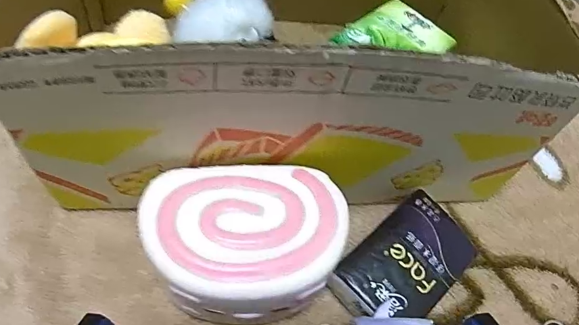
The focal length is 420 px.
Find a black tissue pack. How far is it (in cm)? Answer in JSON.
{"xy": [402, 262], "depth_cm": 18.0}
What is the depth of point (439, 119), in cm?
14.9
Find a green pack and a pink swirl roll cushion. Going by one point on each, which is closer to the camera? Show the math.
Green pack: pixel (396, 28), depth ~ 23.2 cm
Pink swirl roll cushion: pixel (243, 238), depth ~ 14.5 cm
Comparison: 14.5 < 23.2
Answer: pink swirl roll cushion
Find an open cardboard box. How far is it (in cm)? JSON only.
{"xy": [281, 95], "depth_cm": 13.0}
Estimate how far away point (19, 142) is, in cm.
13.4
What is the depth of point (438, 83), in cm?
12.8
